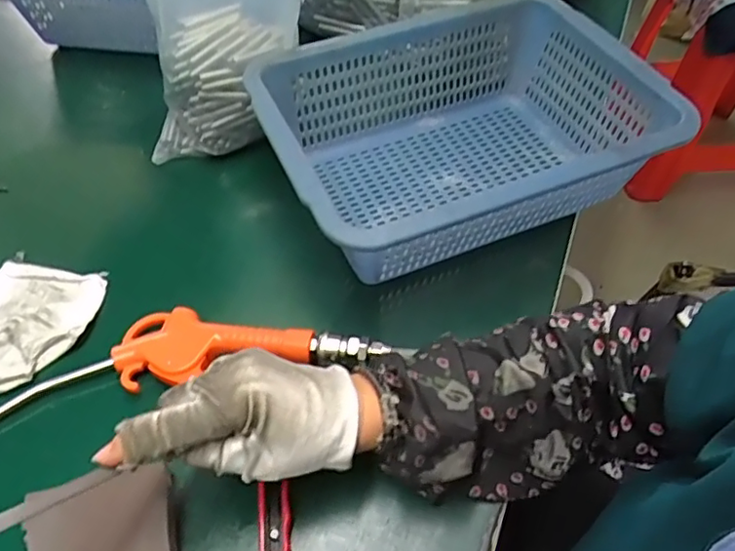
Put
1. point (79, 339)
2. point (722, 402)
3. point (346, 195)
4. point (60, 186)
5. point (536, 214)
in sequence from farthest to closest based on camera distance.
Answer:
1. point (60, 186)
2. point (346, 195)
3. point (536, 214)
4. point (79, 339)
5. point (722, 402)

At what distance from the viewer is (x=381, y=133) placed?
588mm

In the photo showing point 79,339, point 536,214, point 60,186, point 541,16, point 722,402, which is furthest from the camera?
point 60,186

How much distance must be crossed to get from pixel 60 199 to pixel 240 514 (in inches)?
19.26

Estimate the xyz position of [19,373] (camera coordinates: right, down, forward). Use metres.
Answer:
(-0.247, 0.070, 0.416)

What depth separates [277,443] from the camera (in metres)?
0.31

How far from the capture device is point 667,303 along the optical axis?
339 mm

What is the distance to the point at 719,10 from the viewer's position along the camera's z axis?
4.900ft

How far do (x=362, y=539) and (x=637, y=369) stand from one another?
18.7 cm

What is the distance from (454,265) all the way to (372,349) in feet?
0.39

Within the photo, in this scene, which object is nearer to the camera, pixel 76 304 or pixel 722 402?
pixel 722 402

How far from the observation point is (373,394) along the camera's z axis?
0.34 m

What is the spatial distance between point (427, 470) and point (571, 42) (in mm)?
428

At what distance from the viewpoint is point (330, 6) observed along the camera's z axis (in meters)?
0.67

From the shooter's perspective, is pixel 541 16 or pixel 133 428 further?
pixel 541 16

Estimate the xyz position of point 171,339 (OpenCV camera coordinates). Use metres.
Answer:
(-0.139, 0.046, 0.418)

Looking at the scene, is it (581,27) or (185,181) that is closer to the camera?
(581,27)

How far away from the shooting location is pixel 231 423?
0.30m

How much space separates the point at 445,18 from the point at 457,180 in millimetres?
166

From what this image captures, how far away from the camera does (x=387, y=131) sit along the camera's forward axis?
590mm

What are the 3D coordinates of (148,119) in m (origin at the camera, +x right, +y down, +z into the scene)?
(-0.243, -0.173, 0.662)

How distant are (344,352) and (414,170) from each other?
224mm

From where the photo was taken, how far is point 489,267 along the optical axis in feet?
1.62
